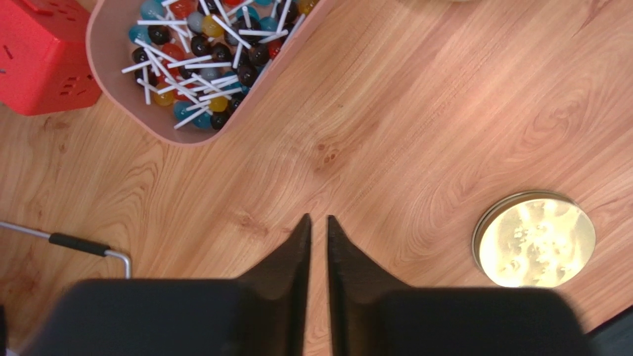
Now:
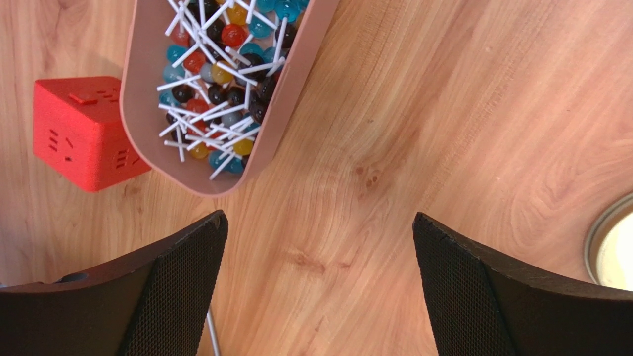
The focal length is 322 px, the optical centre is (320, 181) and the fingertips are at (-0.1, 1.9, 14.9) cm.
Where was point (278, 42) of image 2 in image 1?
[282, 15]
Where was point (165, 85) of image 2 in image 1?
[145, 21]
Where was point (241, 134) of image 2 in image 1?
[219, 90]
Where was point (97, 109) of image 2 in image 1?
[53, 22]
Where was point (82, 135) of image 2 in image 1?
[32, 47]
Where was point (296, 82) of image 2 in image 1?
[290, 56]
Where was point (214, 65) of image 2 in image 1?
[208, 16]
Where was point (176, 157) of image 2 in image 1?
[138, 98]
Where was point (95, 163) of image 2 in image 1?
[39, 83]
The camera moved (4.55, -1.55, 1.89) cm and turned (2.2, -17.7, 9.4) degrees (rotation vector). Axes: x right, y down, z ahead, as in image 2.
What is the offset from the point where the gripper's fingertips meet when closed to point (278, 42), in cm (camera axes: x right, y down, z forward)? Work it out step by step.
Match in image 1: (282, 15)
Lens distortion: small
Without the rotation = (282, 15) rotated by (-2.2, 17.7, -9.4) degrees = (356, 31)
Disparity in x = 356 - 278 = 78 px
Pixels from centre = 356 - 320 = 36 px
Depth = (focal length * move right - pixels from centre * move ahead) / disparity = (322 * 4.55 - 36 * 1.89) / 78 = (1465.1 - 68.04) / 78 = 1397.06 / 78 = 17.9 cm
Right of the camera = (x - centre x) * depth / focal length = (278 - 320) * 17.9 / 322 = -2.3 cm
Down from the camera = (y - centre y) * depth / focal length = (42 - 181) * 17.9 / 322 = -7.7 cm
From the fingertips = (right, down, depth) - fingertips = (-2.3, -7.7, 17.9) - (-0.1, 1.9, 14.9) = (-2.2, -9.6, 3.0) cm
Between the fingers? no
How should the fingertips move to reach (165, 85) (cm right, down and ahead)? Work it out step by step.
Match in image 1: (145, 21)
Lens distortion: small
Without the rotation = (145, 21) rotated by (-2.2, 17.7, -9.4) degrees = (241, 72)
Disparity in x = 241 - 165 = 76 px
Pixels from centre = 241 - 320 = -79 px
Depth = (focal length * move right - pixels from centre * move ahead) / disparity = (322 * 4.55 - (-79) * 1.89) / 76 = (1465.1 - (-149.31)) / 76 = 1614.41 / 76 = 21.2 cm
Right of the camera ≈ -10.4 cm
Down from the camera ≈ -6.4 cm
From the fingertips = (right, down, depth) - fingertips = (-10.4, -6.4, 21.2) - (-0.1, 1.9, 14.9) = (-10.3, -8.3, 6.3) cm
Between the fingers? no
